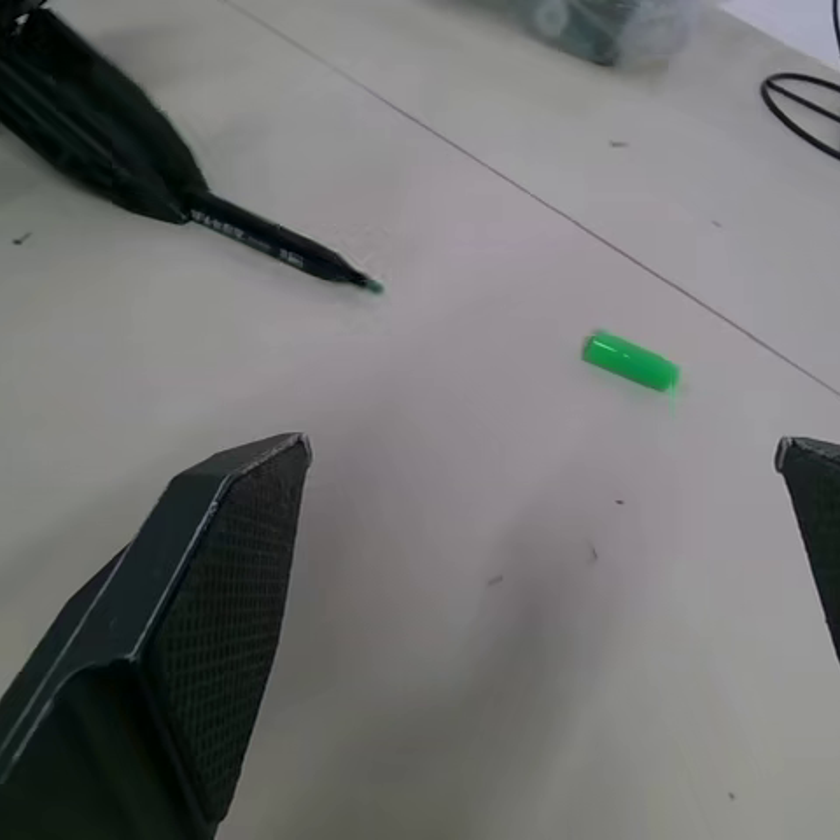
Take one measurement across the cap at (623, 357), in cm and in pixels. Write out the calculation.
Actual size ≈ 3.9 cm
Edge pixels: (584, 341), (678, 381)
Apparent size = √((678 − 584)² + (381 − 341)²) = 102 px
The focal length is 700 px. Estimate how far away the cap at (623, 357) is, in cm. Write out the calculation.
Distance = focal length × actual size / apparent size = 700 × 3.9 / 102 = 26.8 cm
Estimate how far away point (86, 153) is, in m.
0.237
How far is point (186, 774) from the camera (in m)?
0.063
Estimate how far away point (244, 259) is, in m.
0.246
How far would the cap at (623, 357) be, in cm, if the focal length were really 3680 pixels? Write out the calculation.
Distance = focal length × actual size / apparent size = 3680 × 3.9 / 102 = 140.7 cm
